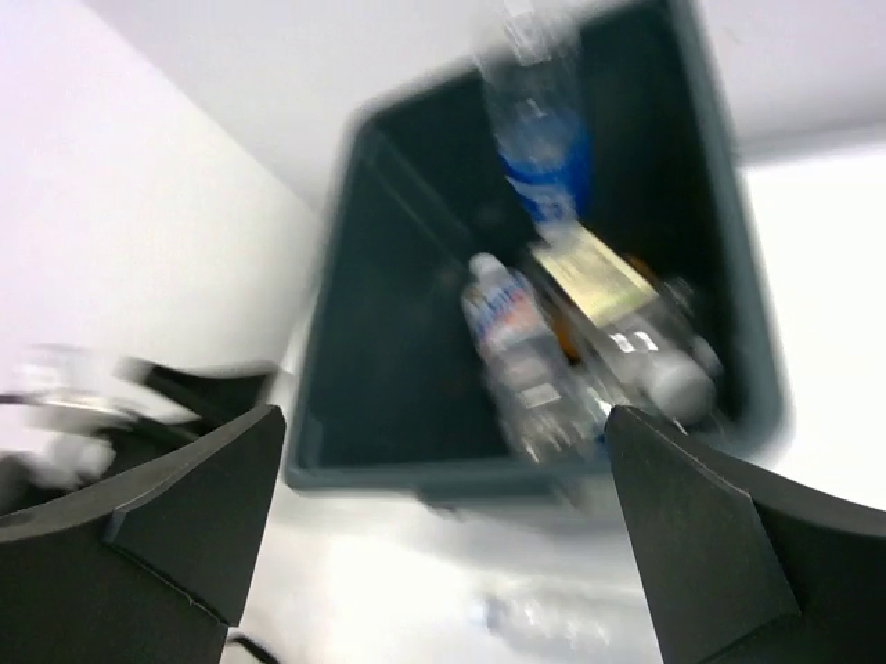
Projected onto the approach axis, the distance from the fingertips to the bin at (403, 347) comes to 0.211 meters.
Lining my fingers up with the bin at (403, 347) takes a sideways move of 0.036 meters to the left.
